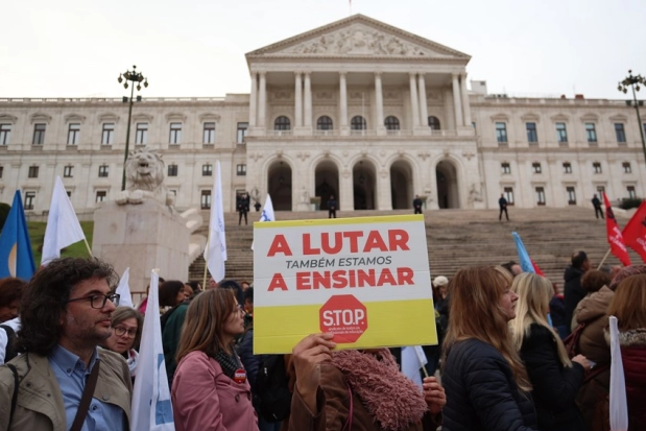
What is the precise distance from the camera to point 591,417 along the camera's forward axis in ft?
11.7

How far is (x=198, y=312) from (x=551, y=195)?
4846 cm

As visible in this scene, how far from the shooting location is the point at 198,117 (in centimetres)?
4805

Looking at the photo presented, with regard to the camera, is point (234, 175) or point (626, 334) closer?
point (626, 334)

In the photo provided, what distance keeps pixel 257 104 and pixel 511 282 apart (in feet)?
136

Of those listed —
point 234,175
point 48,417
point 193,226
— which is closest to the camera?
point 48,417

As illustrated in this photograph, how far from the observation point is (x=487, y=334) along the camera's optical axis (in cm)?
277

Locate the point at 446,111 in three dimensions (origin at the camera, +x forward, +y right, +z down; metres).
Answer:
(46.21, 12.26, -10.39)

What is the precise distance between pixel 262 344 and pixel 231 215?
91.1 ft

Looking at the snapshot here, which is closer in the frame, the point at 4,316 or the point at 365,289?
the point at 365,289

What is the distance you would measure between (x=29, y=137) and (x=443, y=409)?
181ft

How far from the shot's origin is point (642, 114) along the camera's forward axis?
48.9m

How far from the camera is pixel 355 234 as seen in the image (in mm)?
2551

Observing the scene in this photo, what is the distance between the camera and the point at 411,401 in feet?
7.87

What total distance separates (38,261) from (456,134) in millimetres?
33707

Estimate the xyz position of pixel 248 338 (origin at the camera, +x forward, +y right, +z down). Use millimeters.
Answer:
(4104, -634, 1057)

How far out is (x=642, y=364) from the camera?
2.83 metres

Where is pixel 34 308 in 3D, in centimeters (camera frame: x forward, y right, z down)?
(248, -147, 47)

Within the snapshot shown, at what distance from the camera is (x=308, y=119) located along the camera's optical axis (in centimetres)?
4188

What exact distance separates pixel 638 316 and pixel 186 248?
11.8 metres

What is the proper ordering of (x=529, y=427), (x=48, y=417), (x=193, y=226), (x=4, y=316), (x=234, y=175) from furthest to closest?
(x=234, y=175) > (x=193, y=226) > (x=4, y=316) > (x=529, y=427) > (x=48, y=417)

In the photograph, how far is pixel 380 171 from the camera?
1589 inches

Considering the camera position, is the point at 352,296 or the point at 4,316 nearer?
the point at 352,296
